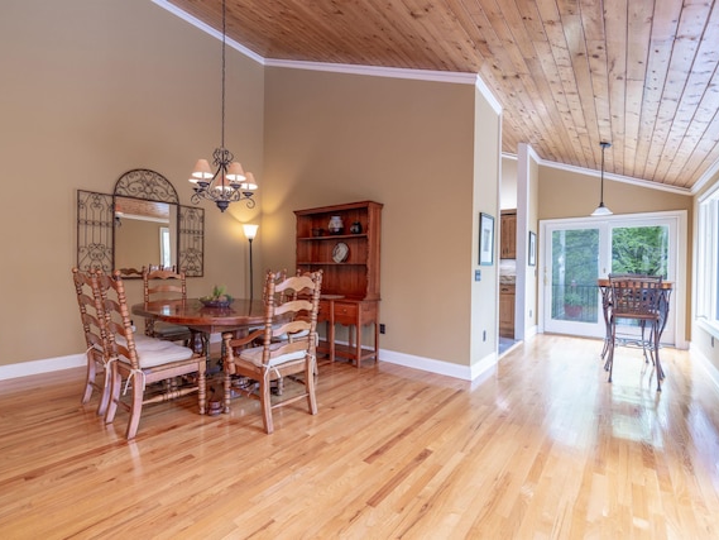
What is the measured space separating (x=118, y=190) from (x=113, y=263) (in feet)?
2.59

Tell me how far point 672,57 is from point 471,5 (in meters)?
1.23

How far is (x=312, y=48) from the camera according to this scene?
4449 mm

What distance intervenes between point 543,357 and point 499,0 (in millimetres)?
3801

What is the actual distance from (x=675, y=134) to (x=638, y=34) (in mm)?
1754

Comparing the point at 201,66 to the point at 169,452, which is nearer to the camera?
the point at 169,452

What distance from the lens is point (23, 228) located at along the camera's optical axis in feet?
11.3

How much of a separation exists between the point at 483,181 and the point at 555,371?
6.98ft

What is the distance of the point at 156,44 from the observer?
4333 mm

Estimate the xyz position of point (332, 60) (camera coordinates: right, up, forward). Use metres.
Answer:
(-0.32, 2.51, 4.59)

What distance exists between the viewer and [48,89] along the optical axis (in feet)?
11.7

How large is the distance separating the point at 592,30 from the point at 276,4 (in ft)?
9.21

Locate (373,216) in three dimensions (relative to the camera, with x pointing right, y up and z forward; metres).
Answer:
(0.15, 0.58, 4.19)

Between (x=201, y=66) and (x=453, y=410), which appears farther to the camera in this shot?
(x=201, y=66)

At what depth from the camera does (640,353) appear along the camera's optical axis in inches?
192

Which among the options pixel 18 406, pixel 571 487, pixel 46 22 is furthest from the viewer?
pixel 46 22

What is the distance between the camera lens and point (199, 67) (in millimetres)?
4756

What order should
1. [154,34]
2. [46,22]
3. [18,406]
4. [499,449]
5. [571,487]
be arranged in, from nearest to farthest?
[571,487]
[499,449]
[18,406]
[46,22]
[154,34]

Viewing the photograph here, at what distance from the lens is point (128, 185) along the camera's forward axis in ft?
13.6

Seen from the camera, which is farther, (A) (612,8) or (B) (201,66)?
(B) (201,66)

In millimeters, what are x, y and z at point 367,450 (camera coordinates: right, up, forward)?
(43, -1066, 2259)

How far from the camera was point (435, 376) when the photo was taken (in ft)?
12.5

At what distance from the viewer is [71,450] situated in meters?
2.15
